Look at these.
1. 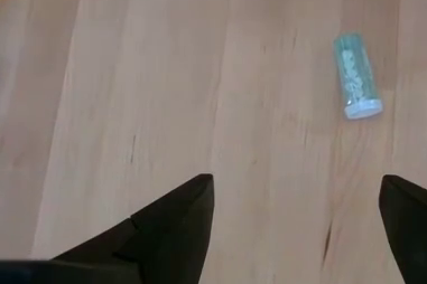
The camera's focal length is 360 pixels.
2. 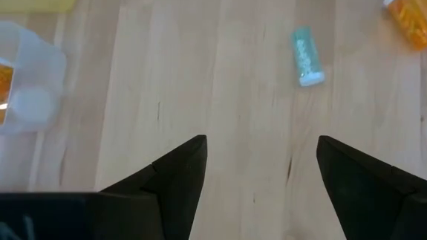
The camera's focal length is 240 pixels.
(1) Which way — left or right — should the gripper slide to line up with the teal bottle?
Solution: right
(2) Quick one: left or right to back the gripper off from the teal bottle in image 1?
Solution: left
